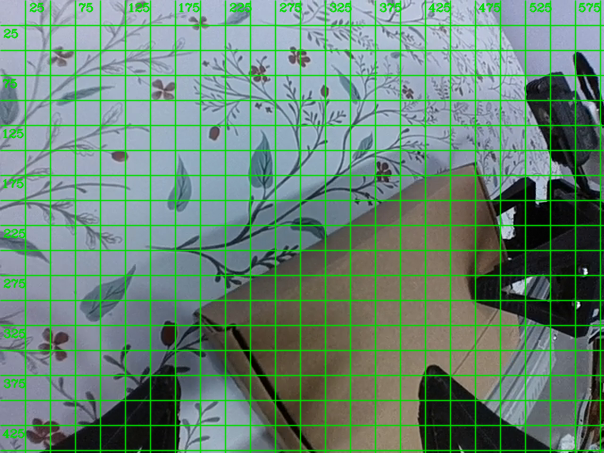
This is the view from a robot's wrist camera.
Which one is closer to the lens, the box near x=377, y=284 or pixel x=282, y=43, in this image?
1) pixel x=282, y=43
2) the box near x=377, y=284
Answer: 2
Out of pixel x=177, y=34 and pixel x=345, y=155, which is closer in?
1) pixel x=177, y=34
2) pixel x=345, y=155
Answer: 1
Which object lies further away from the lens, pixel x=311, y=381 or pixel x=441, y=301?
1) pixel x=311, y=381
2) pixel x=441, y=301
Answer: 2
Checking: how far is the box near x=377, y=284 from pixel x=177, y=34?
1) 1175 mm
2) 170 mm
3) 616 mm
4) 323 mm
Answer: 2
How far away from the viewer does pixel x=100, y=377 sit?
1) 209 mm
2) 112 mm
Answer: 2
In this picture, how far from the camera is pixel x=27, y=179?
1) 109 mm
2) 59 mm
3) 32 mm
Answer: 1
